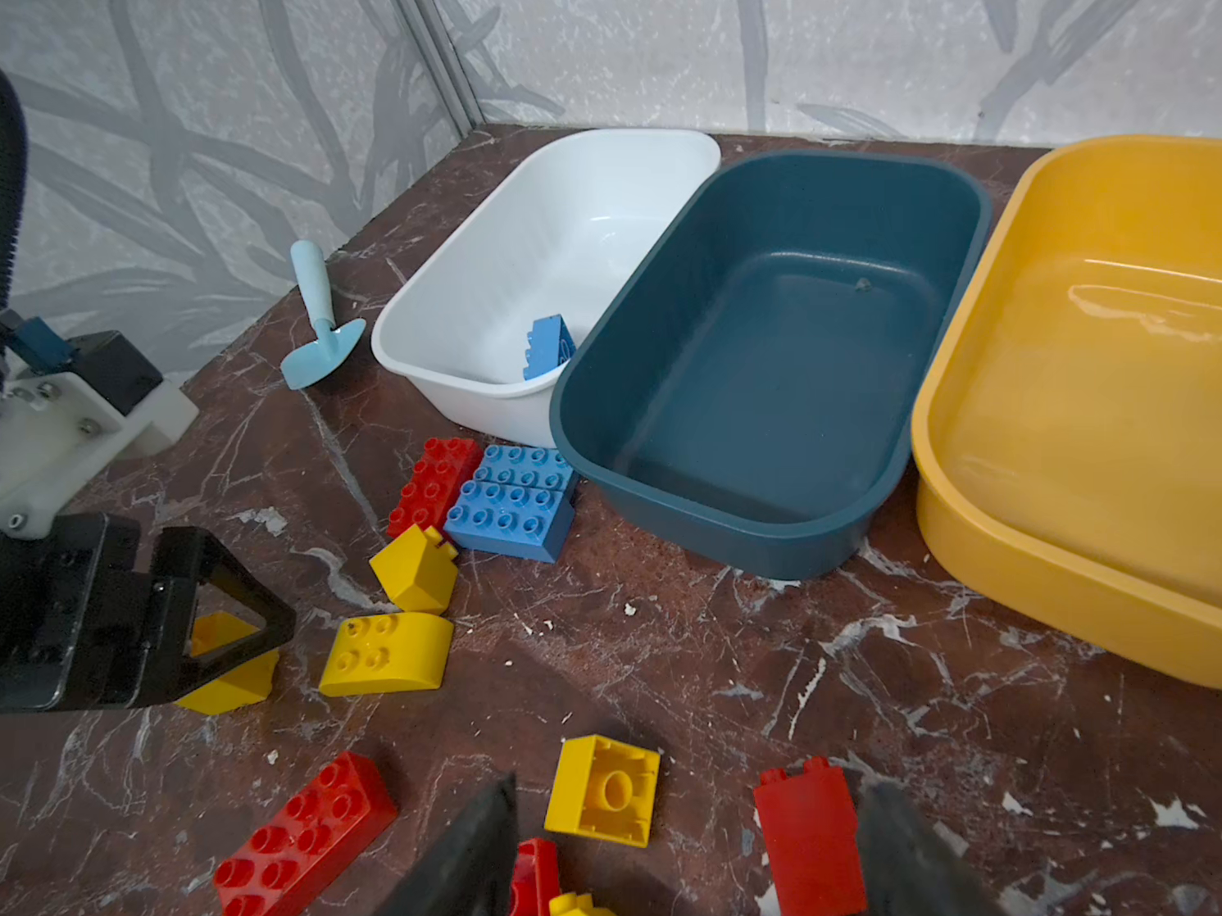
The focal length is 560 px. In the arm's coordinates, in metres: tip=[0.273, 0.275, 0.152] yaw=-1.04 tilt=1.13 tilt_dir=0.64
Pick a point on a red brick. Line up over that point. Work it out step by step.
Red brick: pixel (808, 846)
Going straight down, the gripper lands at: (763, 878)
Offset right in the image: about 0.018 m
Offset up in the image: about 0.005 m
Image right, in the arm's axes = (cos(yaw), sin(yaw)) = (cos(-1.04), sin(-1.04)) = (0.506, -0.862)
Image up, in the arm's axes = (-sin(yaw), cos(yaw)) = (0.862, 0.506)
Move = offset right * image right + offset up * image up = 0.018 * (0.506, -0.862) + 0.005 * (0.862, 0.506) = (0.013, -0.013) m
Goal = tip + move = (0.273, 0.275) + (0.013, -0.013) = (0.286, 0.262) m
Distance to move = sqrt(0.013^2 + (-0.013)^2) = 0.018 m
Lined up to begin with (within 0.02 m)? 0.018 < 0.02, so yes
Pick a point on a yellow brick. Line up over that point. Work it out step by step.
Yellow brick: pixel (603, 791)
Going straight down, the gripper lands at: (763, 878)
Offset right in the image: about -0.056 m
Offset up in the image: about 0.026 m
Image right, in the arm's axes = (cos(yaw), sin(yaw)) = (cos(-1.04), sin(-1.04)) = (0.506, -0.862)
Image up, in the arm's axes = (-sin(yaw), cos(yaw)) = (0.862, 0.506)
Move = offset right * image right + offset up * image up = -0.056 * (0.506, -0.862) + 0.026 * (0.862, 0.506) = (-0.006, 0.061) m
Goal = tip + move = (0.273, 0.275) + (-0.006, 0.061) = (0.267, 0.336) m
Distance to move = sqrt((-0.006)^2 + 0.061^2) = 0.061 m
Lined up to begin with (within 0.02 m)? 0.061 >= 0.02, so no
